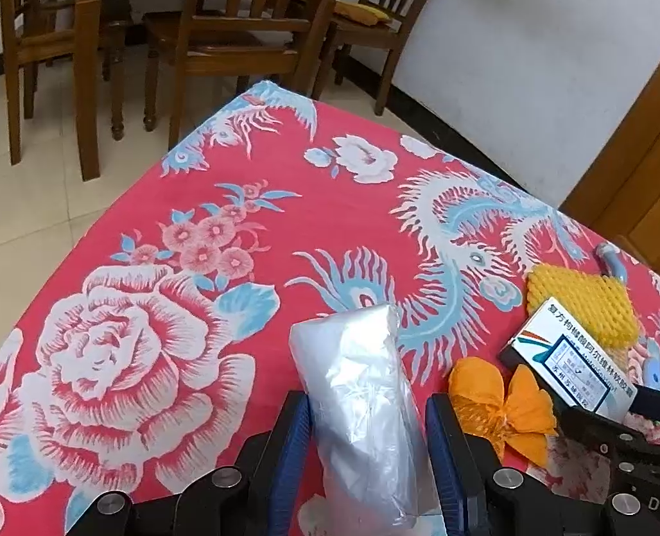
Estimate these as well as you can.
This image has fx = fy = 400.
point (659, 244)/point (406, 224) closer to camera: point (406, 224)
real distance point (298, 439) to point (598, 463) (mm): 201
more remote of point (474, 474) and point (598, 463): point (598, 463)
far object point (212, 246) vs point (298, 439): point (212, 246)
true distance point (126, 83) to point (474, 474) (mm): 1927
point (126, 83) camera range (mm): 1486
